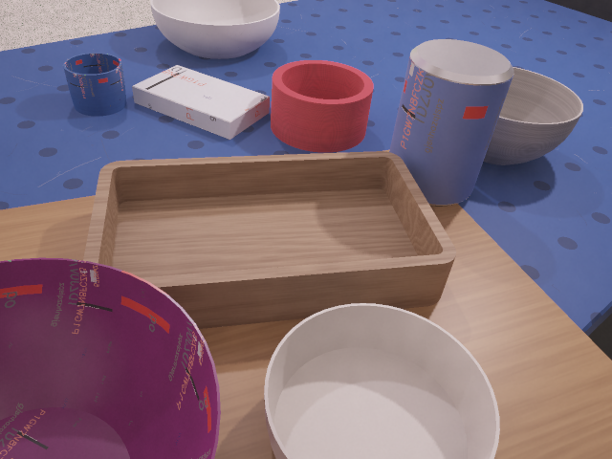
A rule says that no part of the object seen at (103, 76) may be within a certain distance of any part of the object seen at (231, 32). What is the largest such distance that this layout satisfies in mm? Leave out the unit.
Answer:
96
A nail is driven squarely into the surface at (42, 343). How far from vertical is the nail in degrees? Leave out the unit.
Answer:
52
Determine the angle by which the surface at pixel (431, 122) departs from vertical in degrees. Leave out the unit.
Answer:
0
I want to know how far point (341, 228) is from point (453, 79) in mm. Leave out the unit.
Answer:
126
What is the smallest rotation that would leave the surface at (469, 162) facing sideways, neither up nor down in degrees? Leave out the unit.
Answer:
0
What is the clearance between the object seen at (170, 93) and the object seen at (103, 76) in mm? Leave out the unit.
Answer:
6
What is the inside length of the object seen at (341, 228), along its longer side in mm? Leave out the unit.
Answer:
202
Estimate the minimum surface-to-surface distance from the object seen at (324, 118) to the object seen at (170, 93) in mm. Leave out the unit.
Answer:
7
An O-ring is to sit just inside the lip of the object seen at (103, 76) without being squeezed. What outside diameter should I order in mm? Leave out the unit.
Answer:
47
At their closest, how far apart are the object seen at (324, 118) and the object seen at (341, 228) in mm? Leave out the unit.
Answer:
65
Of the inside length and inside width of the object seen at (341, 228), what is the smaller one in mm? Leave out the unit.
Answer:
109
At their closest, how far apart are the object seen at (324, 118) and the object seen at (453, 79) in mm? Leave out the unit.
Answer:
43
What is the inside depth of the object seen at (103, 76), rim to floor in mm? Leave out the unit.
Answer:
33
